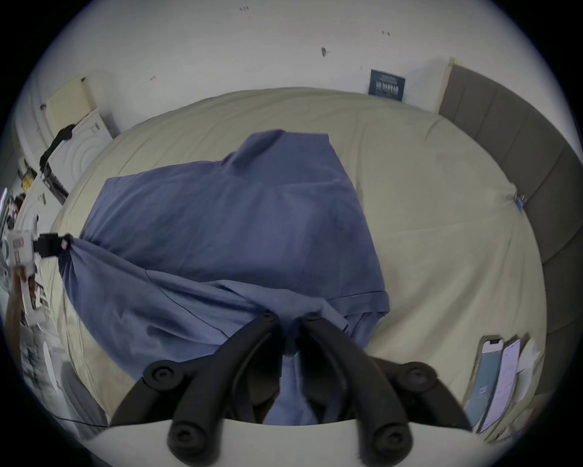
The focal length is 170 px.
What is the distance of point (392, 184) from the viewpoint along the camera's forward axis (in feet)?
0.69

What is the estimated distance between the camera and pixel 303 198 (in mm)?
196

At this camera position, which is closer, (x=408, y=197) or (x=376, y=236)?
(x=376, y=236)

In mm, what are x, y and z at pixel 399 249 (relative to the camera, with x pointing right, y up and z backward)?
(117, -17, -163)

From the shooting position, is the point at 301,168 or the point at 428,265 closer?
the point at 428,265

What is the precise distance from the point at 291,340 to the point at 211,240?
0.14m

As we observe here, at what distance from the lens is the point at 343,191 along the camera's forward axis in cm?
20.1

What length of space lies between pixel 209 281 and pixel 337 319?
124mm

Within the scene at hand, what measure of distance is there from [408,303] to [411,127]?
431 millimetres

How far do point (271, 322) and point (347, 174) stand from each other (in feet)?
0.69

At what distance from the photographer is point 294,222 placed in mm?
181

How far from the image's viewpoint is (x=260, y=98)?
466 mm

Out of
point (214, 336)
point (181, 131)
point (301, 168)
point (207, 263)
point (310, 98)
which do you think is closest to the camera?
point (214, 336)

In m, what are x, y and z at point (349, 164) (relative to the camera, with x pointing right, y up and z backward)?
(0.087, 0.104, -0.236)

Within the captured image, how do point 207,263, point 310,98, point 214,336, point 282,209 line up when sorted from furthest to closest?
1. point 310,98
2. point 282,209
3. point 207,263
4. point 214,336

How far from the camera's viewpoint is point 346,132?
0.952ft

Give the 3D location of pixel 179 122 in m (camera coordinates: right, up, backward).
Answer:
(-0.392, 0.390, -0.438)

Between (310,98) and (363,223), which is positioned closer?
(363,223)

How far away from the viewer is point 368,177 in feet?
0.72

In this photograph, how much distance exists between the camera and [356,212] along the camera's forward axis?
0.19m

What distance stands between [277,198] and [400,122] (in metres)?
0.41

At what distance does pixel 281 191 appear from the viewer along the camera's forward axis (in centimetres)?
20.5

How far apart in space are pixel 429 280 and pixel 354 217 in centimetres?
11.2
